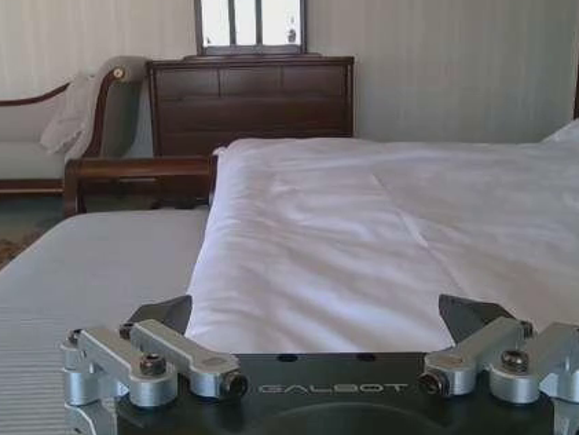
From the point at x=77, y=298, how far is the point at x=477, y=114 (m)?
3.17 metres

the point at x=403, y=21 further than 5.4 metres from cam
no

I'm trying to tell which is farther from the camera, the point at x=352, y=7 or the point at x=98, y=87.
the point at x=352, y=7

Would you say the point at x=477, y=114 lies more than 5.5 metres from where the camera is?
no

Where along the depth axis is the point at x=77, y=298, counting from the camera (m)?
1.02 metres

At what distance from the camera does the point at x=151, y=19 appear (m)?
3.36 metres

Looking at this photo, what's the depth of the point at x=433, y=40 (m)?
3.45 metres

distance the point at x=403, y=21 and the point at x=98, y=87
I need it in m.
1.93 metres

